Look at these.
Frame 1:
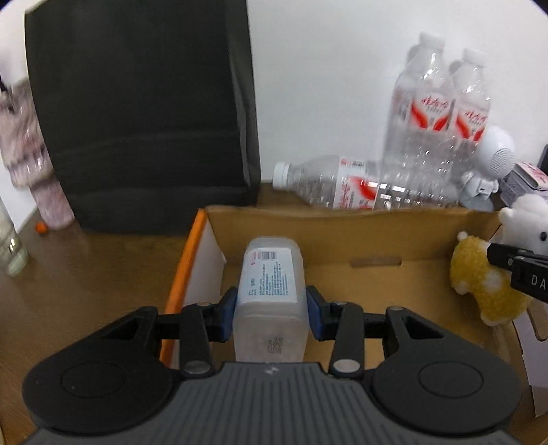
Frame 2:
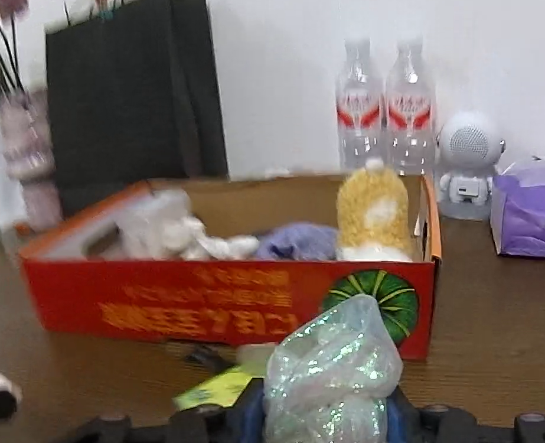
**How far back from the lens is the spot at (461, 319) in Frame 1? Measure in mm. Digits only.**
191

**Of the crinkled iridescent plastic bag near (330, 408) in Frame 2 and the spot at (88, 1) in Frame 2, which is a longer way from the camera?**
spot at (88, 1) in Frame 2

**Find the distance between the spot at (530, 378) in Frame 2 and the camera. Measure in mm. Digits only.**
224

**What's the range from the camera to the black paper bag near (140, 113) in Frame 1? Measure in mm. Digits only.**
192

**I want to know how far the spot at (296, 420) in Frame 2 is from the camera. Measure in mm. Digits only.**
109

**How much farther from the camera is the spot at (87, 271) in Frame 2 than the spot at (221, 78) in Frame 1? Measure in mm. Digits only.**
135

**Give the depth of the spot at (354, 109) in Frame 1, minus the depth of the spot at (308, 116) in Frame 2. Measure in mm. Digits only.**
-316

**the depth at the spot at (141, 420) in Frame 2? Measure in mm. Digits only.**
235

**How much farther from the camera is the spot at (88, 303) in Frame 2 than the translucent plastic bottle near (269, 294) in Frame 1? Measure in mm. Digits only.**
188

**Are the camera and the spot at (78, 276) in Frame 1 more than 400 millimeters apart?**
No

